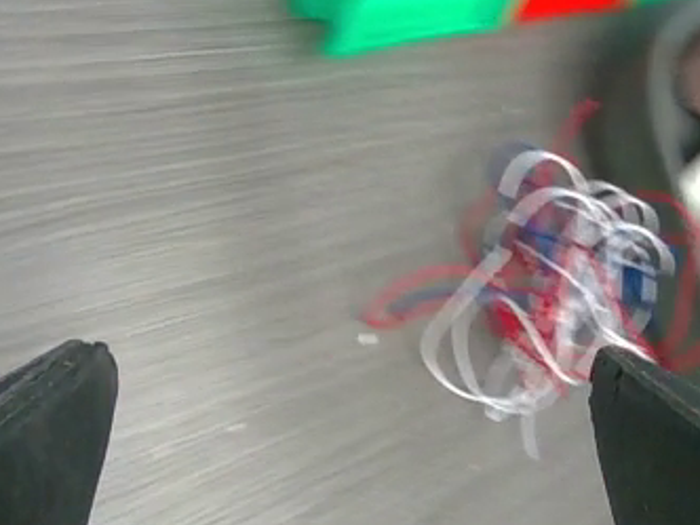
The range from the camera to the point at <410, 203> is 0.421 metres.
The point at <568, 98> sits 0.513 metres from the camera.
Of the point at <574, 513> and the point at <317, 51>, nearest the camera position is the point at <317, 51>.
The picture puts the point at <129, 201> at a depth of 0.328 metres.
